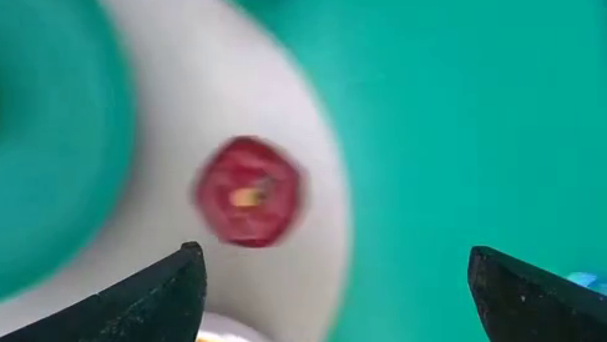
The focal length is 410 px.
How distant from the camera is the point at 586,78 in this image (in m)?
0.314

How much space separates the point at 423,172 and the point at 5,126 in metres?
0.288

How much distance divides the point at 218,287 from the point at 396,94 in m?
0.193

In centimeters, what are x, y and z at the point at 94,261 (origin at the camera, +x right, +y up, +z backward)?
(-14.9, -6.5, -28.1)

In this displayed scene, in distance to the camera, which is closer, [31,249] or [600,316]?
[600,316]

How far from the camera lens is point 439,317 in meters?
0.312

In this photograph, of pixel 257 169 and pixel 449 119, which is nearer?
pixel 257 169

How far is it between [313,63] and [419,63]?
79 millimetres

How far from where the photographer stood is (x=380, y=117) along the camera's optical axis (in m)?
0.299

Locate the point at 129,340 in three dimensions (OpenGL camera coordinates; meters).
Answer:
(-0.029, -0.028, -0.065)

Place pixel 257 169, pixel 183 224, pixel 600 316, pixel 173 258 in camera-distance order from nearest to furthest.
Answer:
pixel 600 316 → pixel 173 258 → pixel 257 169 → pixel 183 224

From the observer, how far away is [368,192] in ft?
0.986

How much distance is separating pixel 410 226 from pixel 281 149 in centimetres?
11.5

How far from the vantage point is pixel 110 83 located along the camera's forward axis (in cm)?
25.8

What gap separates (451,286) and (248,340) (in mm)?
167

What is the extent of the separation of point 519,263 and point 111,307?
86 mm

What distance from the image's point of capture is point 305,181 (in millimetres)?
294

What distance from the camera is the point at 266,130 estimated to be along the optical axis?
28.9 cm

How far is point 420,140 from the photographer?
30.3 centimetres

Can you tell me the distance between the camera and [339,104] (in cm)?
29.5

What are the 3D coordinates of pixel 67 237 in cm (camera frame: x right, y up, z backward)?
(-14.8, -4.2, -25.0)

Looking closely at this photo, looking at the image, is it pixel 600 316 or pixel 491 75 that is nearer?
pixel 600 316

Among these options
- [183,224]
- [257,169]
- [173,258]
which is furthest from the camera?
[183,224]
